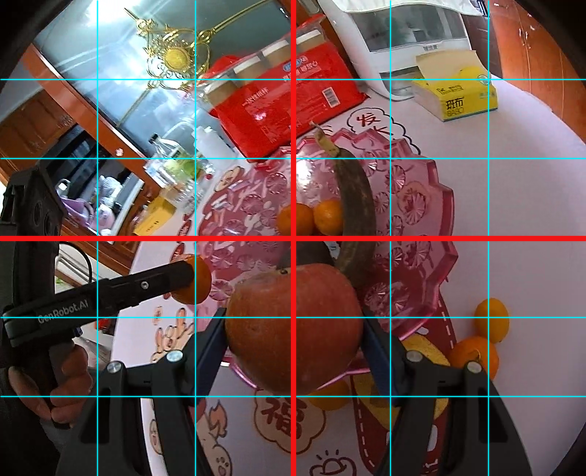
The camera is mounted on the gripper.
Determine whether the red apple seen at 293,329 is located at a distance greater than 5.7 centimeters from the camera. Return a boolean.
True
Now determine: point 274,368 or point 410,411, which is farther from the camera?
Point 274,368.
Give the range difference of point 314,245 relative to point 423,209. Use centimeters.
About 4.4 centimeters.
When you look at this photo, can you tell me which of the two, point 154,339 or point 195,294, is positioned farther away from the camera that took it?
Point 154,339.
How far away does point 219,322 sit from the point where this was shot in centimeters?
About 9.9 centimeters.
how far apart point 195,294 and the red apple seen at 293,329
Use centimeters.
About 10.8 centimeters.
